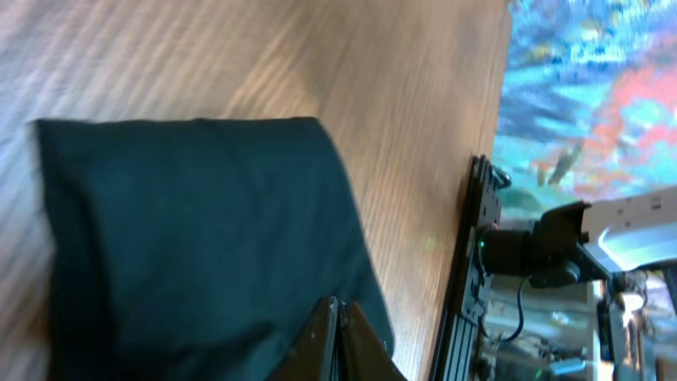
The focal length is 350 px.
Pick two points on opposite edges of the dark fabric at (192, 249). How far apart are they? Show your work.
Real size ≈ 24.1 cm
Edge pixels: (57, 251), (365, 248)
Size in the image = √((365 - 57)² + (251 - 248)²) = 308 px
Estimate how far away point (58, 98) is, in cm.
19.1
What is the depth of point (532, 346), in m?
1.208
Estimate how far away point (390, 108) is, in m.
0.406
